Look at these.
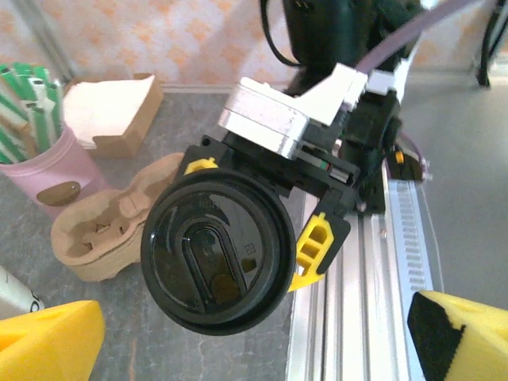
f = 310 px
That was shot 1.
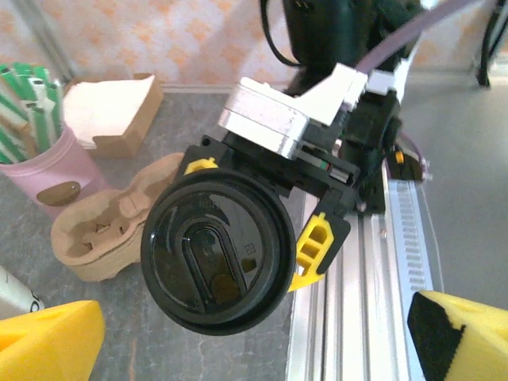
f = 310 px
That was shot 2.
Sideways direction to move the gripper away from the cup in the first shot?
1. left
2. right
2
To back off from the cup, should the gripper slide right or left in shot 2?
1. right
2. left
1
